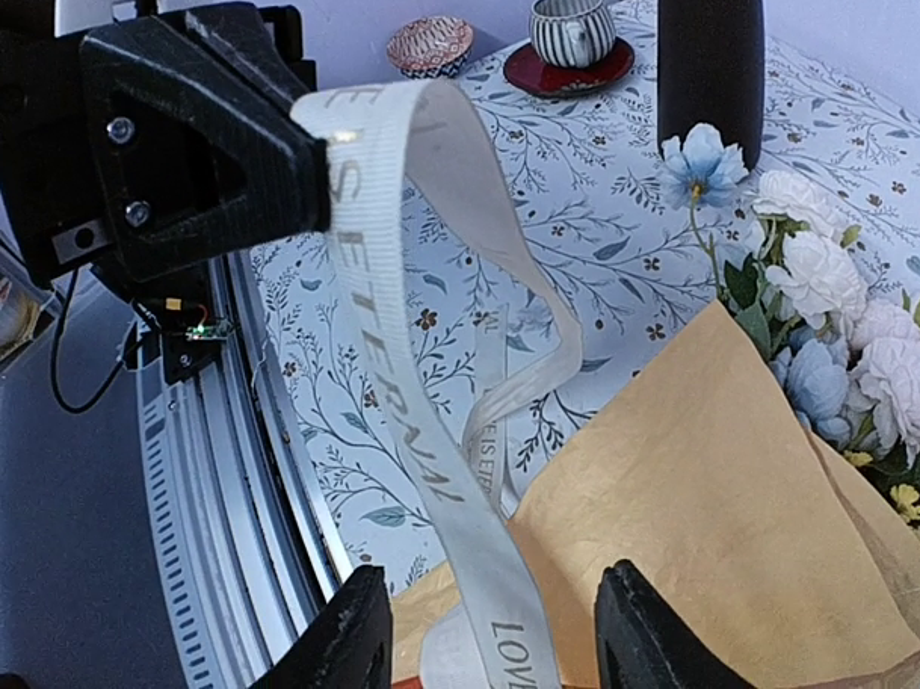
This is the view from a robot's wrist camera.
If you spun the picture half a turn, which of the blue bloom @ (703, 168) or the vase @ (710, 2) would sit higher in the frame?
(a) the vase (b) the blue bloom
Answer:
b
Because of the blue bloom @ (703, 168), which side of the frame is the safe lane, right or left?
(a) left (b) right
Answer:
a
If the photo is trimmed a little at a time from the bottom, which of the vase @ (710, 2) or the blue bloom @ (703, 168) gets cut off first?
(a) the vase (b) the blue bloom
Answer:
b
